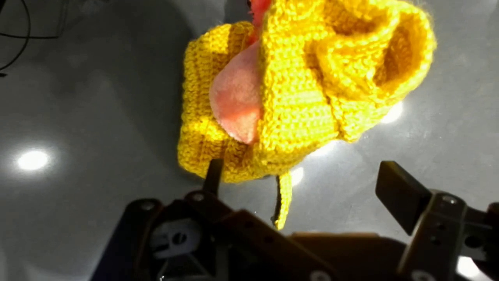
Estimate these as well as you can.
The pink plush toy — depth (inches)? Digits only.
7.9
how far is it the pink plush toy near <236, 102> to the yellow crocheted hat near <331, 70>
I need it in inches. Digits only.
2.6
